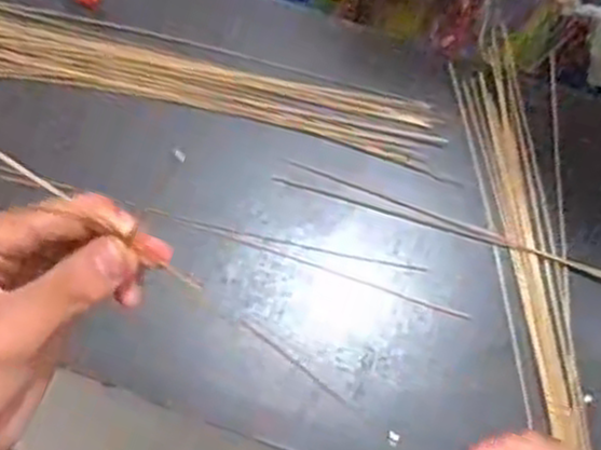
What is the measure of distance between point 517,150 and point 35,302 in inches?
22.09

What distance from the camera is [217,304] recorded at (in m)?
0.698

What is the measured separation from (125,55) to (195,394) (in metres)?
0.324

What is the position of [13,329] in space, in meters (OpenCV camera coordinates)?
(-0.112, 0.041, 0.302)

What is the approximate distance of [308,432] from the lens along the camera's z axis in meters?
0.691

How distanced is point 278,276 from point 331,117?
0.160m

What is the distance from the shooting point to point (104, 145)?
30.03 inches

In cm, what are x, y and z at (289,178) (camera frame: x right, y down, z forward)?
(-1.1, -4.3, 75.5)

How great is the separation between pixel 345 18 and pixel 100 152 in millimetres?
790

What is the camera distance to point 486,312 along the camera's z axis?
2.397ft

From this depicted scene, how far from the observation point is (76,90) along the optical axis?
75.1 centimetres

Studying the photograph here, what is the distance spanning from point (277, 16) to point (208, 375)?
3.034 feet

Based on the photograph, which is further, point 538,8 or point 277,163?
point 538,8

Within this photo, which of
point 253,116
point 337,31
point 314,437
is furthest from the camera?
point 337,31

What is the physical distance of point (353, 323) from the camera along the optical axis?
2.345 feet

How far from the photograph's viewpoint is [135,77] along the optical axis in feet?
2.479

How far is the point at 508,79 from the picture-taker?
78.7 centimetres

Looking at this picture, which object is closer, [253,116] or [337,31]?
[253,116]

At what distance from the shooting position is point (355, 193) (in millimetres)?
751

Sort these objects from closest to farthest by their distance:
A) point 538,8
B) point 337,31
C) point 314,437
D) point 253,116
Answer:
point 314,437
point 253,116
point 538,8
point 337,31

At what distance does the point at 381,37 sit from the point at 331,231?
0.776 meters

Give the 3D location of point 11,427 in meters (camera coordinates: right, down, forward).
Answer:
(-0.128, 0.091, 0.343)

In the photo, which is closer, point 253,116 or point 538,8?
point 253,116
